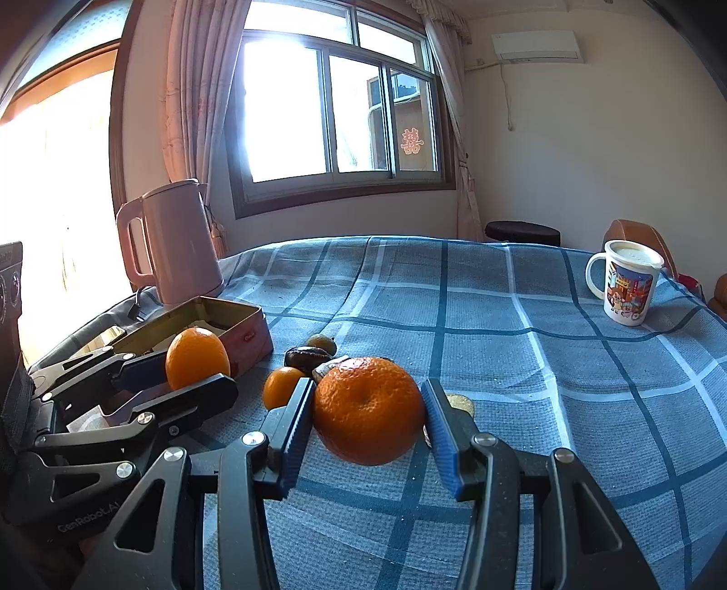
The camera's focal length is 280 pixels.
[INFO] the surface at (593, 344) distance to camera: 23.6 centimetres
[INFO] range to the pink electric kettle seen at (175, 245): 39.5 centimetres
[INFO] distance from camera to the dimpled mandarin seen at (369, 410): 9.6 centimetres
